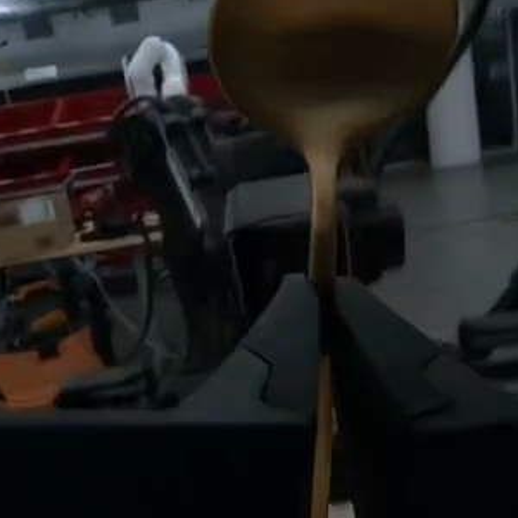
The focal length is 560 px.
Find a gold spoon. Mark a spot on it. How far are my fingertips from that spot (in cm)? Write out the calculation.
Where the fingertips would meet: pixel (331, 309), depth ≈ 11.0 cm
Gold spoon: pixel (335, 11), depth ≈ 9.3 cm
Ahead = object depth - fingertip depth = 9.3 - 11.0 = -1.7 cm
Right of the fingertips ≈ -0.1 cm
Down from the fingertips ≈ -5.3 cm
Straight-line distance = sqrt(ahead^2 + right^2 + down^2) = sqrt((-1.7)^2 + (-0.1)^2 + (-5.3)^2) = 5.6 cm
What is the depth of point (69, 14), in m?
4.628
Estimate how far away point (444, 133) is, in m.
5.203
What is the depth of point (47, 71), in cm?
456.2
